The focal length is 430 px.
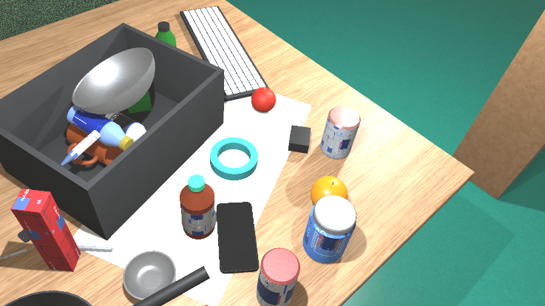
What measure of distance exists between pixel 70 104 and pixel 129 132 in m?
0.16

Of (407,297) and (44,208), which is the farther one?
(407,297)

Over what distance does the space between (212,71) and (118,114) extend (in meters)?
0.25

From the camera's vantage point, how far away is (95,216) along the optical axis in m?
0.78

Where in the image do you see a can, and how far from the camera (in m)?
(339, 131), 0.965 m

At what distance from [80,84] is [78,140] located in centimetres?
12.1

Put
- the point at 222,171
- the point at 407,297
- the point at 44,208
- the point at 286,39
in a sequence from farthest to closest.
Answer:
1. the point at 286,39
2. the point at 407,297
3. the point at 222,171
4. the point at 44,208

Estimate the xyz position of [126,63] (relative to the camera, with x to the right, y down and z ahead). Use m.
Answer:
(-0.328, -0.202, 0.954)

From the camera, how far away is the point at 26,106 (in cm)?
87.7

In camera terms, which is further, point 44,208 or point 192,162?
point 192,162

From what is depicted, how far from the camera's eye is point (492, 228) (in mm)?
1854

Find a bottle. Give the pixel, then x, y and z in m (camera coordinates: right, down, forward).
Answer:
(100,126), at (-0.352, -0.055, 0.867)

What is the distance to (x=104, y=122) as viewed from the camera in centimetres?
87.3

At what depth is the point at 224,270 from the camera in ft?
2.68

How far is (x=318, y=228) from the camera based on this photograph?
78.5cm

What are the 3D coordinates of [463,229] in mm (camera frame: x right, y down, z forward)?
(794, 319, 1835)

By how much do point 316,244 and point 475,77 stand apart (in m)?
2.12

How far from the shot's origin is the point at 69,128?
93.1cm

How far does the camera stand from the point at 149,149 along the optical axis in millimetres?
825
